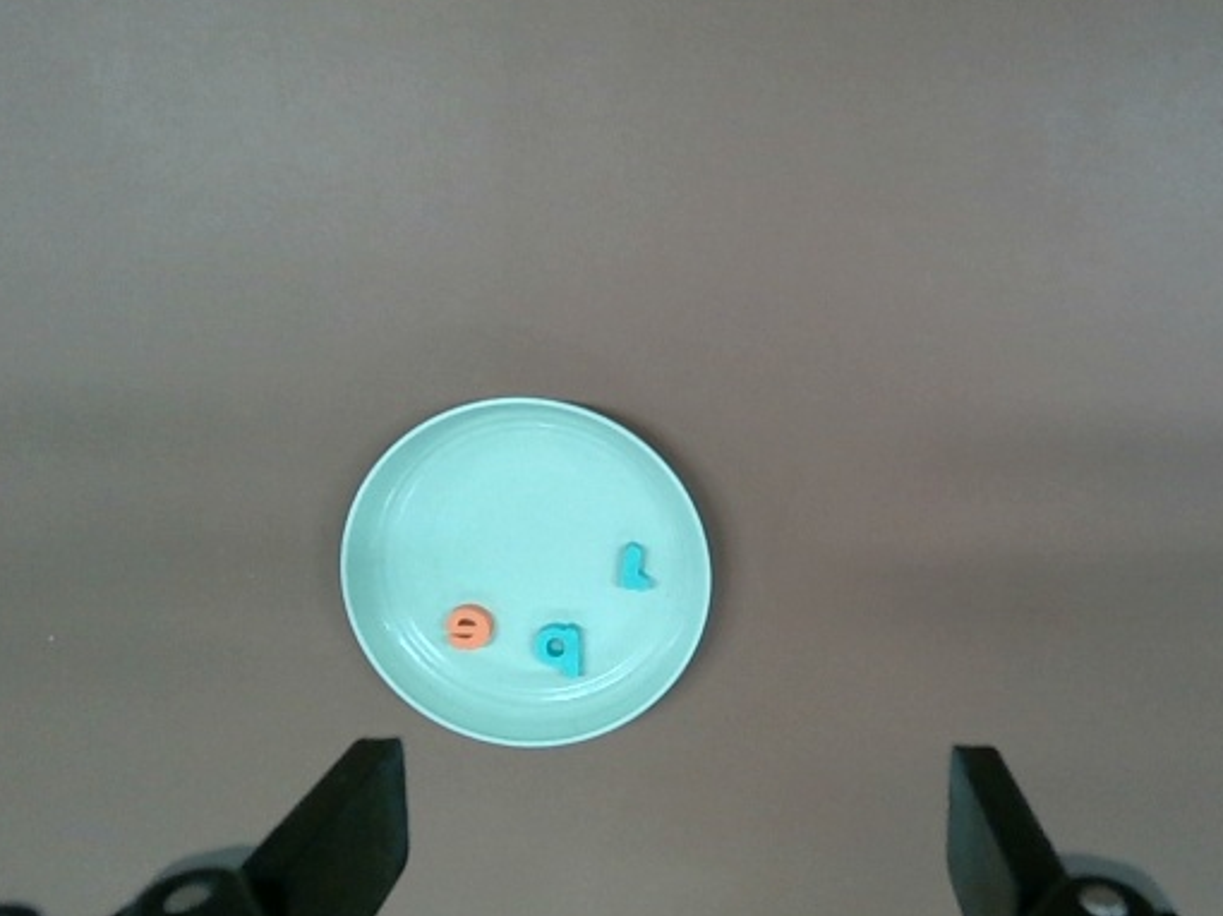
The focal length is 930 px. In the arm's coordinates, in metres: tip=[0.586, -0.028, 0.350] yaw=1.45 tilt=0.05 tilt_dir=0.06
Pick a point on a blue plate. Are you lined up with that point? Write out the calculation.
Blue plate: at (526, 550)
Where the gripper would land: (714, 428)
Error right in the image ~ -0.107 m
Error up in the image ~ -0.067 m
Image right, in the arm's axes = (cos(yaw), sin(yaw)) = (cos(1.45), sin(1.45)) = (0.121, 0.993)
Image up, in the arm's axes = (-sin(yaw), cos(yaw)) = (-0.993, 0.121)
Move = error right * image right + error up * image up = -0.107 * (0.121, 0.993) + (-0.067) * (-0.993, 0.121) = (0.054, -0.114) m
Target = tip + move = (0.586, -0.028) + (0.054, -0.114) = (0.640, -0.142) m
Length of the move = sqrt(0.054**2 + (-0.114)**2) = 0.126 m
Lined up (within 0.02 m)? 0.126 >= 0.02, so no
